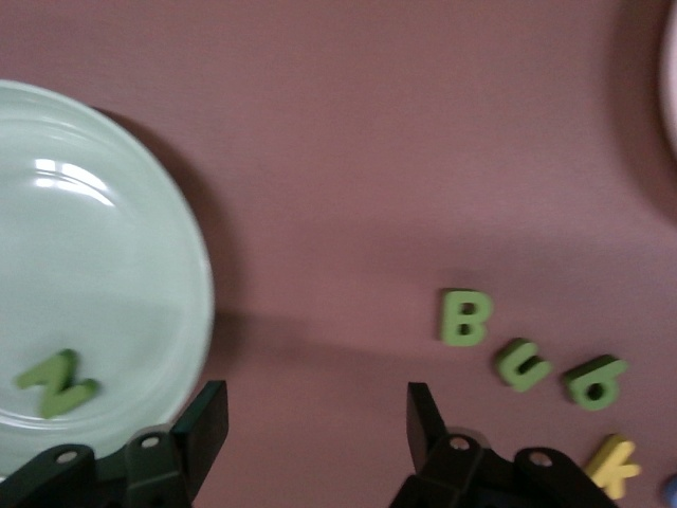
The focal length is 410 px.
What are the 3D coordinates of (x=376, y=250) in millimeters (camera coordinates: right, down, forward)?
(19, -5, 225)

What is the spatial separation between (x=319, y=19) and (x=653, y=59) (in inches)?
6.92

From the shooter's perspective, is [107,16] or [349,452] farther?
[349,452]

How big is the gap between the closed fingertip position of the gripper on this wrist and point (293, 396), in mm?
76

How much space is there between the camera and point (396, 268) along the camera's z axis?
0.744 ft

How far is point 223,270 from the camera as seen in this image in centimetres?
22.4

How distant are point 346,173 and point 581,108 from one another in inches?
5.11

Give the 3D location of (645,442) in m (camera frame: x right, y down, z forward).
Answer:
(0.184, 0.112, 0.246)

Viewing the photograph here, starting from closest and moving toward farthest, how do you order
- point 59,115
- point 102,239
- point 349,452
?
point 59,115 → point 102,239 → point 349,452

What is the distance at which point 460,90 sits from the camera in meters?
0.214

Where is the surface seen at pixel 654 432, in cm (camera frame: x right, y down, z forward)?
(18.8, 10.5, 24.5)

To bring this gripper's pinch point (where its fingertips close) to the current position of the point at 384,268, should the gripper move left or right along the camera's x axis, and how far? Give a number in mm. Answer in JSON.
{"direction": "right", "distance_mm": 34}

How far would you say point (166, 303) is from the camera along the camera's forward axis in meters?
0.220

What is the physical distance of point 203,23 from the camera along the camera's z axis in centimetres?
20.7

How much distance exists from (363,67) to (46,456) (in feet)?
0.668

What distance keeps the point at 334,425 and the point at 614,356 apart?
168 millimetres

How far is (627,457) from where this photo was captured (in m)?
0.247

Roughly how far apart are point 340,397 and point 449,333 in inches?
2.85

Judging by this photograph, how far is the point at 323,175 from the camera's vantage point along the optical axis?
21.9cm

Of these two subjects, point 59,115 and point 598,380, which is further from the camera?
point 598,380

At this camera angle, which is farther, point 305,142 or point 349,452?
point 349,452

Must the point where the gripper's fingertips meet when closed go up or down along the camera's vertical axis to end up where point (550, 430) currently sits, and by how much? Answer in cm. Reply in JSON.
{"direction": "down", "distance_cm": 4.1}

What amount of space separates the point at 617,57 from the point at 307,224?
185mm

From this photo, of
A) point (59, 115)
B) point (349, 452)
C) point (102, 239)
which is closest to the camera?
point (59, 115)

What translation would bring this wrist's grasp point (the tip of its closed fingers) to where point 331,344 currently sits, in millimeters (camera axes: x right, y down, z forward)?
(5, -14, 68)

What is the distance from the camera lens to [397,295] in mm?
229

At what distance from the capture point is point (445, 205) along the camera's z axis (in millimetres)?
223
